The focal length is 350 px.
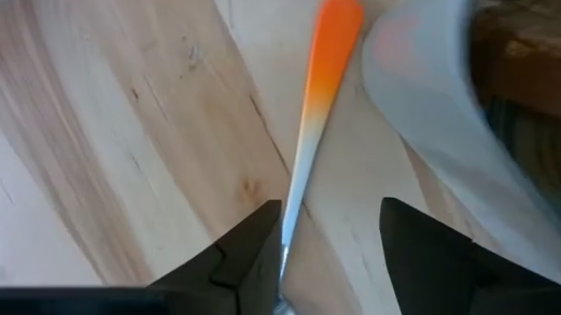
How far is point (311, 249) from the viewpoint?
14.5 cm

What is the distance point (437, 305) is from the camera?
0.230 ft

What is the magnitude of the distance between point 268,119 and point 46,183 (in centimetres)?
8.4

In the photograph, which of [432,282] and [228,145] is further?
[228,145]

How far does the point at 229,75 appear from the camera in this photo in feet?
0.419

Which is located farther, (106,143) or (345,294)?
(345,294)

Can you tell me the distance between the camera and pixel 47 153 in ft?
0.424

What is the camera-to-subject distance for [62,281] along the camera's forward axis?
0.458 feet

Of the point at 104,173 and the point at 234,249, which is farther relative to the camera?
the point at 104,173

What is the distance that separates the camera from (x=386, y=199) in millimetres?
104

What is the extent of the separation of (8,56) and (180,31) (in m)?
0.058

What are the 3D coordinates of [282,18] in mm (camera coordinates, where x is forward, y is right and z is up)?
(125, 1, 50)

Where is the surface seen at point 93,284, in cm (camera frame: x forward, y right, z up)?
(14.1, -7.3, -5.0)

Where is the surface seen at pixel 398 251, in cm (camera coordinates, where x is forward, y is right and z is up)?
(8.9, 3.1, -2.4)

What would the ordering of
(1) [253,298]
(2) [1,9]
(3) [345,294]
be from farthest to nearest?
(3) [345,294]
(2) [1,9]
(1) [253,298]

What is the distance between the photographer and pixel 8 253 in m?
0.136

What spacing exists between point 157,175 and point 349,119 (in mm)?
76

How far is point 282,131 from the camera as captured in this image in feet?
0.438

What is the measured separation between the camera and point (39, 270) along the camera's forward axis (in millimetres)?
138

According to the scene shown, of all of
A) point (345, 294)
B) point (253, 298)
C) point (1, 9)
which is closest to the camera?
point (253, 298)

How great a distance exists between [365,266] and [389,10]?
10.3 centimetres

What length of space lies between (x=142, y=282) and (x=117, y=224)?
2.6 cm

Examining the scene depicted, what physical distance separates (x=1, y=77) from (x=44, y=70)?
0.014m
